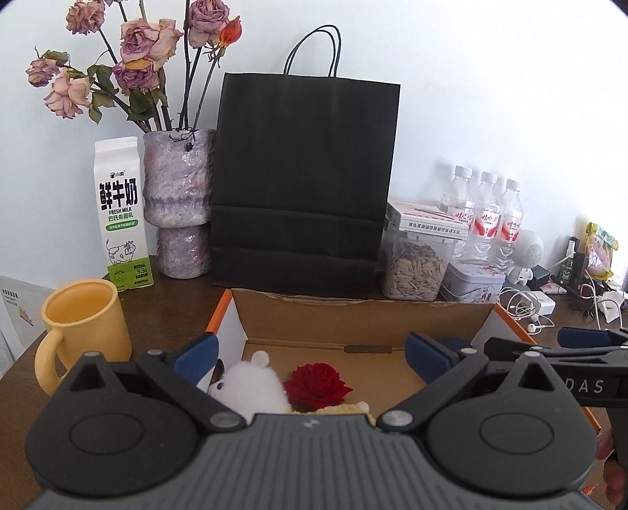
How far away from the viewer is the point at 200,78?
1.367 feet

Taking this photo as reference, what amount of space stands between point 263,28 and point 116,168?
345 mm

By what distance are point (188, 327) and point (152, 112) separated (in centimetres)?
31.6

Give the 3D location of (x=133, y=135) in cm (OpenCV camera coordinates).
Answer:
(-35.0, -24.8, 45.5)

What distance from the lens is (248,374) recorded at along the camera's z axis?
206mm

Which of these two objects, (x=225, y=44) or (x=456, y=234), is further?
(x=456, y=234)

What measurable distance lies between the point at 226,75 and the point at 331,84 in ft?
0.50

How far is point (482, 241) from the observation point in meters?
0.49

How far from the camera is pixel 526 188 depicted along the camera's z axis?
0.50 m

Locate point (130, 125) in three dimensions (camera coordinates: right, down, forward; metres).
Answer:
(-0.355, -0.267, 0.448)

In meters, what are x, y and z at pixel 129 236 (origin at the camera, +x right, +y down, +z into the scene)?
(-0.272, -0.039, 0.376)

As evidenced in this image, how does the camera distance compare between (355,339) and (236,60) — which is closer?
(355,339)

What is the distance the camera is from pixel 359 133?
0.37 meters

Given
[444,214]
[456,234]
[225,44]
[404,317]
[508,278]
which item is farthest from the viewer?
[508,278]

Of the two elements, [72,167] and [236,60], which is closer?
[236,60]

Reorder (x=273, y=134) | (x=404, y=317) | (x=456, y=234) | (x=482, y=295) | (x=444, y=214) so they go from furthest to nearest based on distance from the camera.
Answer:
(x=482, y=295), (x=444, y=214), (x=273, y=134), (x=456, y=234), (x=404, y=317)

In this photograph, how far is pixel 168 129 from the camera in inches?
14.39

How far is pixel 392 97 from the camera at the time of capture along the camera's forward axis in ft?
1.12

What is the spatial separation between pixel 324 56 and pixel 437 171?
293 mm

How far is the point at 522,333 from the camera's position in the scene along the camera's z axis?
10.30 inches

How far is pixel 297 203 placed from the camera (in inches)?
16.19

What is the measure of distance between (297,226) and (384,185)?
5.42 inches

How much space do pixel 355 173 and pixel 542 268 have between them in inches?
20.86
